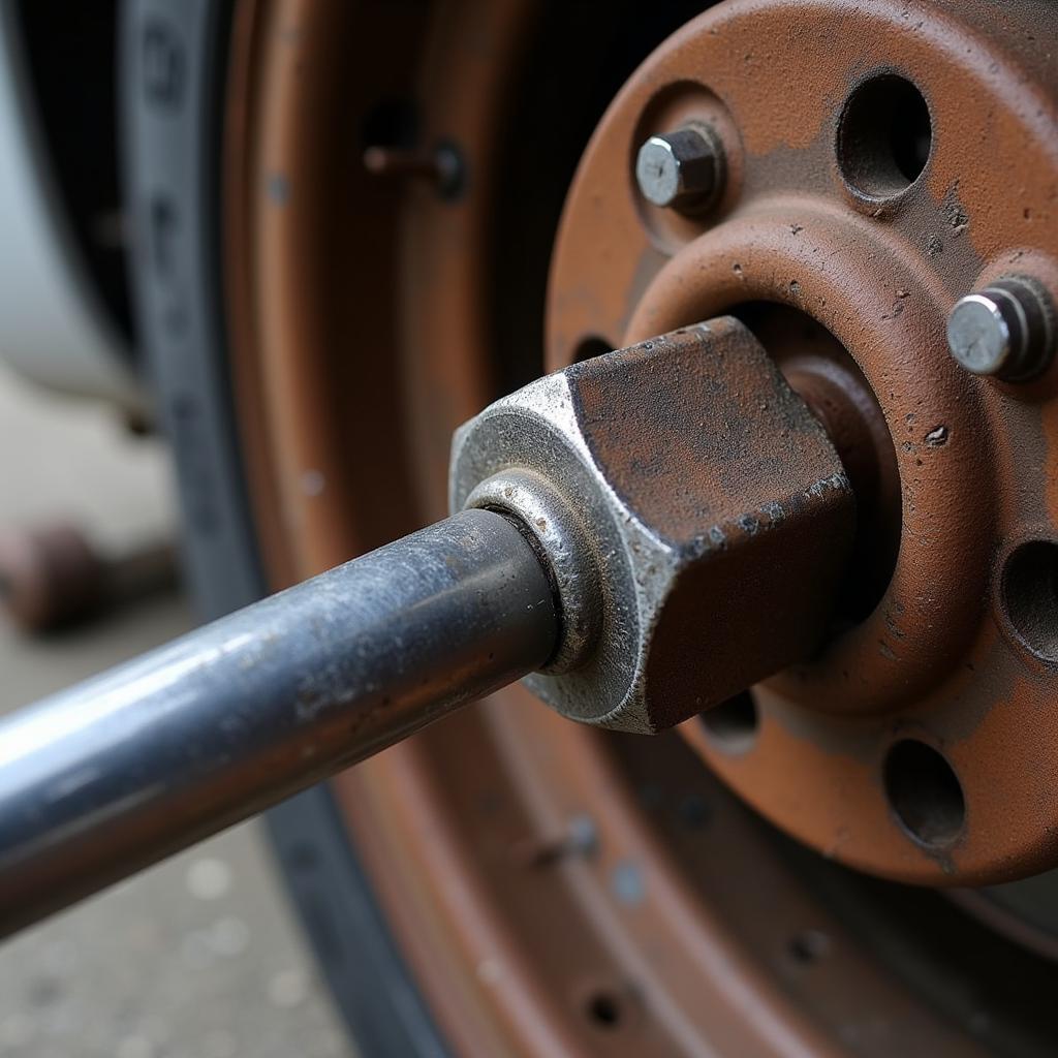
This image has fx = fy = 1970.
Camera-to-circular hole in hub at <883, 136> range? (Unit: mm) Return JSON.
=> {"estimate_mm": 443}
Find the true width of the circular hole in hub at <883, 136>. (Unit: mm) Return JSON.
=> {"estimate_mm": 28}
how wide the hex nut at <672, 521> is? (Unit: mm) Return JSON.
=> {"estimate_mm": 79}
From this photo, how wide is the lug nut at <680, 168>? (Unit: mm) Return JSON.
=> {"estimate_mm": 19}
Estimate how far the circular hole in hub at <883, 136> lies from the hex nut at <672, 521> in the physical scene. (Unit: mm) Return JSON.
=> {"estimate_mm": 105}
